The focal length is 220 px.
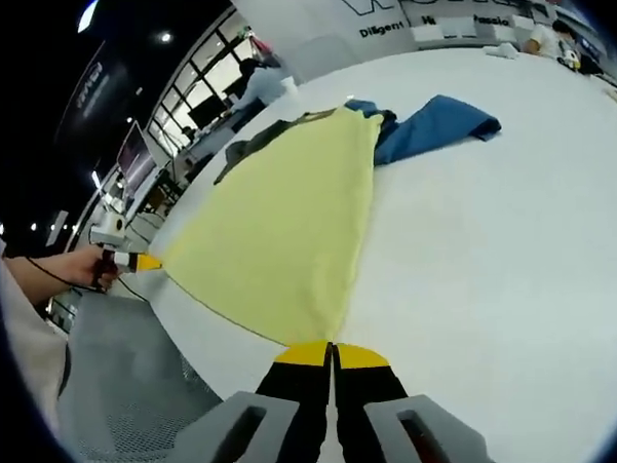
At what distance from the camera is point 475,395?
64 millimetres

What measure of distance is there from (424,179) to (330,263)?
4.57 inches

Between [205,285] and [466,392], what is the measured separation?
0.28 metres

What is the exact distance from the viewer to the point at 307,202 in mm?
236

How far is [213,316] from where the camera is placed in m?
0.21

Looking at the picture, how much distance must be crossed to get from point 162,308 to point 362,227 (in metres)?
0.34

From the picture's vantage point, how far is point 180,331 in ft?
0.75

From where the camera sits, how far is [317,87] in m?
0.71

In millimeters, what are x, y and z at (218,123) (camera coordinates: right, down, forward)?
(-1093, -1283, 2204)

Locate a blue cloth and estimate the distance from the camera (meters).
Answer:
[433,127], 0.187 meters

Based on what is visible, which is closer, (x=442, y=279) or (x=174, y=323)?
(x=442, y=279)

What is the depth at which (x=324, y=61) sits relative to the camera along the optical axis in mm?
1027

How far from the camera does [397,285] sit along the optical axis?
5.21 inches

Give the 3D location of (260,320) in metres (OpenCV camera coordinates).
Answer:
(-0.043, 0.076, 0.174)

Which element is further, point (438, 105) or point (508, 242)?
point (438, 105)

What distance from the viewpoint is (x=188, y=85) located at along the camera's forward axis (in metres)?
3.42

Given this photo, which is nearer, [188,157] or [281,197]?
[281,197]

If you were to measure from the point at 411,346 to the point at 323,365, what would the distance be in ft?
0.20
